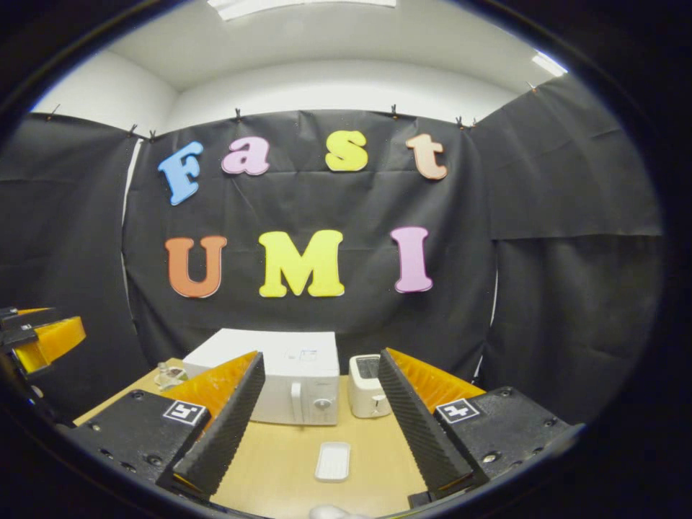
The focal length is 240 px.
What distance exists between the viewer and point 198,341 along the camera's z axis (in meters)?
0.85

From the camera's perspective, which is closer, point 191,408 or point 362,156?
point 191,408

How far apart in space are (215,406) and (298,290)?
88.9 centimetres

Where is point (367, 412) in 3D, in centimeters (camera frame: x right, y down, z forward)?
(8.2, 48.8, 51.2)

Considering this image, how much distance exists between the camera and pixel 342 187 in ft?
3.20

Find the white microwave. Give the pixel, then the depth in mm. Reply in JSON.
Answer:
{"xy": [288, 386], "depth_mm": 450}

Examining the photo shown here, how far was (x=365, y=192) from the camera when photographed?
98.6 cm

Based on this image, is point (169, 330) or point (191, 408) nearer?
point (191, 408)

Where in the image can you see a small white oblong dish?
[331, 462]

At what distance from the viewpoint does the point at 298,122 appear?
3.144 feet

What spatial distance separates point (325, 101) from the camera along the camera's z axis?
0.99 m

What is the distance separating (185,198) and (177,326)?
2.345 ft

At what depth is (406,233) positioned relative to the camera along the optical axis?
0.97 meters

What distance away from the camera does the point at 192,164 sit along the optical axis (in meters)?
0.85

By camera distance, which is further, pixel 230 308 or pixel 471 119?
pixel 471 119

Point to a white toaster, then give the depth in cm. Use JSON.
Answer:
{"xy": [365, 395], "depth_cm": 51.5}

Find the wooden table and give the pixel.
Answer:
[282,468]

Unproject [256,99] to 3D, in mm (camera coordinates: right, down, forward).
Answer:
(-462, -1056, 926)

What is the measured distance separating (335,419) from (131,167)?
1494mm

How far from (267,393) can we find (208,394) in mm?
493

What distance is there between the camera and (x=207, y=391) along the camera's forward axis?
0.08 m
